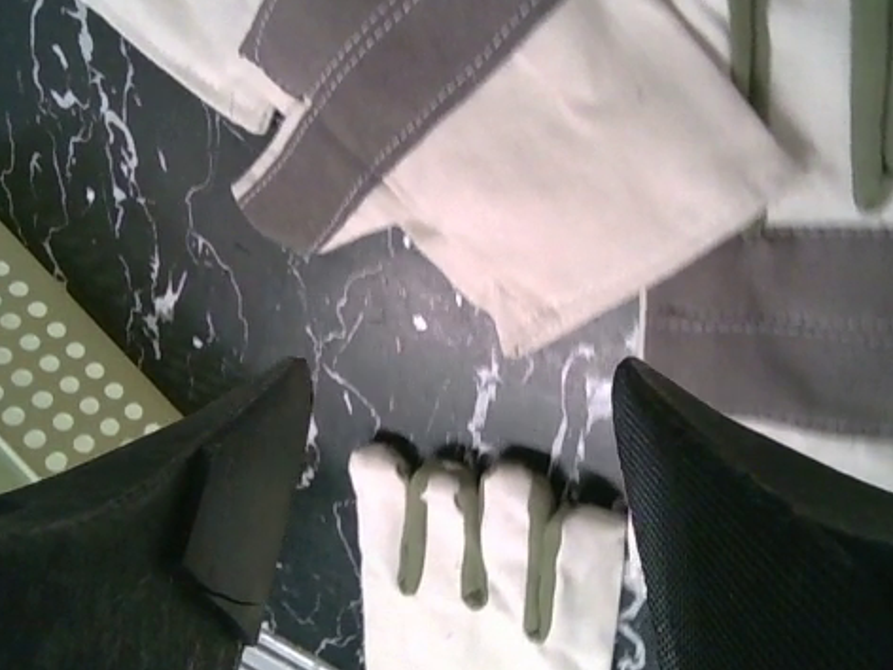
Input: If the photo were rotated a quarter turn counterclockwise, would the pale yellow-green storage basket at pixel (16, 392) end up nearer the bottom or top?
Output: bottom
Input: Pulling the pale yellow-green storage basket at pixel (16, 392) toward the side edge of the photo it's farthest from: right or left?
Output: right
